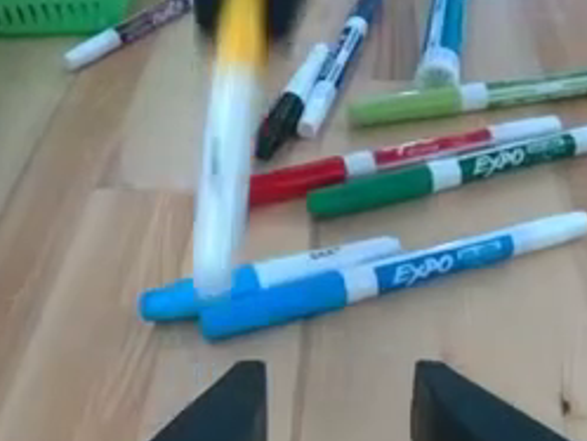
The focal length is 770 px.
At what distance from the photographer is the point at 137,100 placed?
359 mm

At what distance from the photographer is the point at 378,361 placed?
235mm

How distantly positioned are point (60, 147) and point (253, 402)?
0.880ft

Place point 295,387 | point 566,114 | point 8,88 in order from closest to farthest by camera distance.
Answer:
1. point 295,387
2. point 566,114
3. point 8,88

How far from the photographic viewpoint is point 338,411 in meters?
0.222

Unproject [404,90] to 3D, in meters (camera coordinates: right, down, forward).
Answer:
(0.050, -0.058, 0.353)

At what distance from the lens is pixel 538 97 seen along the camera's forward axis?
1.100ft

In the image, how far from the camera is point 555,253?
0.267 m

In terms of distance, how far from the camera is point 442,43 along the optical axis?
350 mm

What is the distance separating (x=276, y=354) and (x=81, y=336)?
6.6cm

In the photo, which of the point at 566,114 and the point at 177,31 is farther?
the point at 177,31

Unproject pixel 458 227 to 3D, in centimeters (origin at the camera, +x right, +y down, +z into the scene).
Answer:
(6.0, 0.3, 28.0)

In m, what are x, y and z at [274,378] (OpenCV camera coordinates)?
(-0.006, 0.049, 0.232)

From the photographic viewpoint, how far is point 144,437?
21.8 centimetres

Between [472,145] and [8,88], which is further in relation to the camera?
[8,88]

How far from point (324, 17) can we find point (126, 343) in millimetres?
233

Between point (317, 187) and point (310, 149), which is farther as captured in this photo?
point (310, 149)

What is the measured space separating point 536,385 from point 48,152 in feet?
0.731

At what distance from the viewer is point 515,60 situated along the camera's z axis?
367 millimetres

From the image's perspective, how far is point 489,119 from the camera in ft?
1.089

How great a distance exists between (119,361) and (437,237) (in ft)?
0.394

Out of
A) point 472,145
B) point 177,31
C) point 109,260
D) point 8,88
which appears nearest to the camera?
point 109,260

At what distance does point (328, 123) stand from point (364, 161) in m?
0.044
